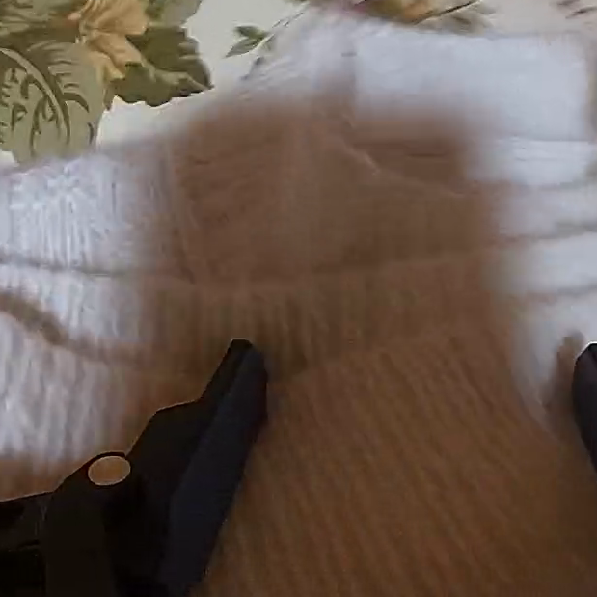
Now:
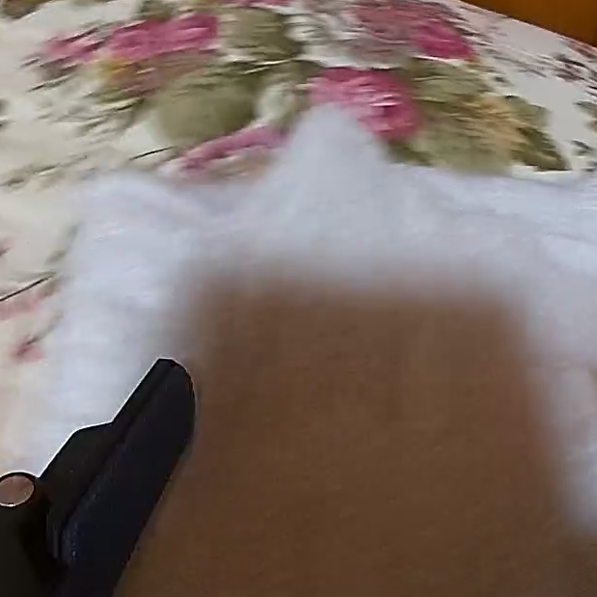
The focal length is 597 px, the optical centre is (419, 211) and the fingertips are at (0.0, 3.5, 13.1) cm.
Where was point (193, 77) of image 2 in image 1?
out of view
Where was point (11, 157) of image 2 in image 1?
out of view
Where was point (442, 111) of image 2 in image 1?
[25, 45]
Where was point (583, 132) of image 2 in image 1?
[262, 7]
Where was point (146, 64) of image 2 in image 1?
out of view
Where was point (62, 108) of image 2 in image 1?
out of view
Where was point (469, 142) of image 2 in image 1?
[46, 89]
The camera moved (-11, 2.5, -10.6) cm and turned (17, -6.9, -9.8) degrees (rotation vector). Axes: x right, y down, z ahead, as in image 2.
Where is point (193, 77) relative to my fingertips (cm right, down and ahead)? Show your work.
In image 1: out of view, so can't triangulate
Depth by eye ≈ 24.8 cm
Right of the camera ≈ -10.1 cm
Down from the camera ≈ -6.0 cm
From the fingertips = (right, down, depth) - fingertips = (-10.1, -6.0, 24.8) - (0.0, 3.5, 13.1) = (-10.1, -9.5, 11.7) cm
Is that point where the fingertips would close? no
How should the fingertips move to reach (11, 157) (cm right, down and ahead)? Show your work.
In image 1: out of view, so can't triangulate
Depth by eye ≈ 18.0 cm
Right of the camera ≈ -14.9 cm
Down from the camera ≈ -2.0 cm
From the fingertips = (right, down, depth) - fingertips = (-14.9, -2.0, 18.0) - (0.0, 3.5, 13.1) = (-14.9, -5.5, 4.9) cm
Is that point where the fingertips would close? no
